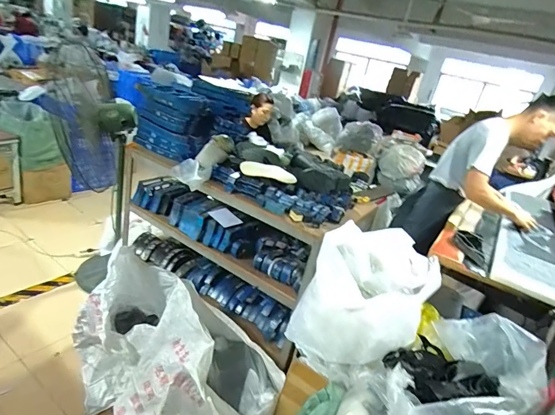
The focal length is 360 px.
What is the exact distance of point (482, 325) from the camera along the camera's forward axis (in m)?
0.995

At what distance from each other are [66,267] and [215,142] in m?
1.430

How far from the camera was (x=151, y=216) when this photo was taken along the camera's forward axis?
1811mm

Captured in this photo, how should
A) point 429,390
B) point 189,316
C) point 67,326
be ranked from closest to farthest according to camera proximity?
point 429,390 < point 189,316 < point 67,326

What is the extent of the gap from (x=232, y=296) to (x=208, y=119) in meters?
0.834

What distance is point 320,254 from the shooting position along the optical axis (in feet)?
3.942

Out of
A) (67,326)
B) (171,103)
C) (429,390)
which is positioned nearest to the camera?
(429,390)

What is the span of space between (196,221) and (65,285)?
3.644ft

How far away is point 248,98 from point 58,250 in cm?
160.7

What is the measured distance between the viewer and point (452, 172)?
1720 millimetres

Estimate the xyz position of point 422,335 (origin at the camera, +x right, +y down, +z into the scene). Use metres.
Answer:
(0.465, 0.408, 1.164)

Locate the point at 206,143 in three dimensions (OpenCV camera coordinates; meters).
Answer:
(-0.311, -0.282, 1.599)

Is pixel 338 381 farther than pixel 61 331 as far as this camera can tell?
No

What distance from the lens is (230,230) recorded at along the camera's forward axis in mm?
1583

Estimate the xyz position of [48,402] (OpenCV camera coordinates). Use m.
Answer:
(-0.952, 0.813, 1.517)

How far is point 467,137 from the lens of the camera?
1.693 meters

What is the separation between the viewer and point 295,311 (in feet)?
4.224

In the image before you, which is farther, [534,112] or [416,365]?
[534,112]

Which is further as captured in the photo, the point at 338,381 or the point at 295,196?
the point at 295,196

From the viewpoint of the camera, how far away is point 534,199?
7.441 ft

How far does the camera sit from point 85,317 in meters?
1.525

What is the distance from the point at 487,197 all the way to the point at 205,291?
1.383 meters

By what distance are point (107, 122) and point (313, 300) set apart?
1.368 m
